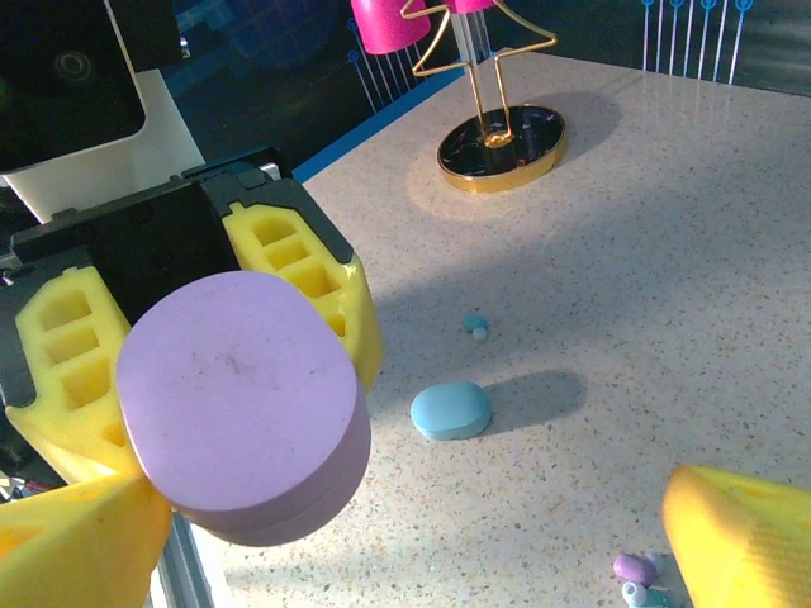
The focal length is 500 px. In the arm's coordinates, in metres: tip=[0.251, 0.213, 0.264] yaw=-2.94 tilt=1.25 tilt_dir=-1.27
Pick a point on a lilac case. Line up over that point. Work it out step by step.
Lilac case: pixel (242, 394)
Where the gripper would land: below the image
Gap right in the image ≈ -0.024 m
Gap up in the image ≈ 0.011 m
Image right, in the arm's axes = (cos(yaw), sin(yaw)) = (cos(-2.94), sin(-2.94)) = (-0.980, -0.200)
Image up, in the arm's axes = (-sin(yaw), cos(yaw)) = (0.200, -0.980)
Move = gap right × image right + gap up × image up = -0.024 × (-0.980, -0.200) + 0.011 × (0.200, -0.980) = (0.026, -0.006) m
New position = tip + move = (0.251, 0.213) + (0.026, -0.006) = (0.277, 0.207) m
Distance to move = √(0.026² + (-0.006)²) = 0.027 m
Lined up already (within 0.02 m)? 0.027 ≥ 0.02, so no
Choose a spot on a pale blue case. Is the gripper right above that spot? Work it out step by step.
Pale blue case: pixel (450, 411)
Where the gripper would land: below the image
Gap right in the image ≈ -0.039 m
Gap up in the image ≈ 0.163 m
Image right, in the arm's axes = (cos(yaw), sin(yaw)) = (cos(-2.94), sin(-2.94)) = (-0.980, -0.200)
Image up, in the arm's axes = (-sin(yaw), cos(yaw)) = (0.200, -0.980)
Move = gap right × image right + gap up × image up = -0.039 × (-0.980, -0.200) + 0.163 × (0.200, -0.980) = (0.071, -0.152) m
New position = tip + move = (0.251, 0.213) + (0.071, -0.152) = (0.322, 0.061) m
Distance to move = √(0.071² + (-0.152)²) = 0.168 m
Lined up (within 0.02 m)? 0.168 ≥ 0.02, so no
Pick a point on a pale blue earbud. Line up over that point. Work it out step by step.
Pale blue earbud: pixel (475, 324)
Where the gripper would land: below the image
Gap right in the image ≈ -0.014 m
Gap up in the image ≈ 0.253 m
Image right, in the arm's axes = (cos(yaw), sin(yaw)) = (cos(-2.94), sin(-2.94)) = (-0.980, -0.200)
Image up, in the arm's axes = (-sin(yaw), cos(yaw)) = (0.200, -0.980)
Move = gap right × image right + gap up × image up = -0.014 × (-0.980, -0.200) + 0.253 × (0.200, -0.980) = (0.064, -0.245) m
New position = tip + move = (0.251, 0.213) + (0.064, -0.245) = (0.315, -0.032) m
Distance to move = √(0.064² + (-0.245)²) = 0.253 m
Lined up already (within 0.02 m)? 0.253 ≥ 0.02, so no
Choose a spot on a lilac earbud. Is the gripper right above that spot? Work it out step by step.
Lilac earbud: pixel (632, 568)
Where the gripper would land: below the image
Gap right in the image ≈ 0.056 m
Gap up in the image ≈ 0.049 m
Image right, in the arm's axes = (cos(yaw), sin(yaw)) = (cos(-2.94), sin(-2.94)) = (-0.980, -0.200)
Image up, in the arm's axes = (-sin(yaw), cos(yaw)) = (0.200, -0.980)
Move = gap right × image right + gap up × image up = 0.056 × (-0.980, -0.200) + 0.049 × (0.200, -0.980) = (-0.045, -0.059) m
New position = tip + move = (0.251, 0.213) + (-0.045, -0.059) = (0.206, 0.154) m
Distance to move = √((-0.045)² + (-0.059)²) = 0.074 m
Lined up (within 0.02 m)? 0.074 ≥ 0.02, so no
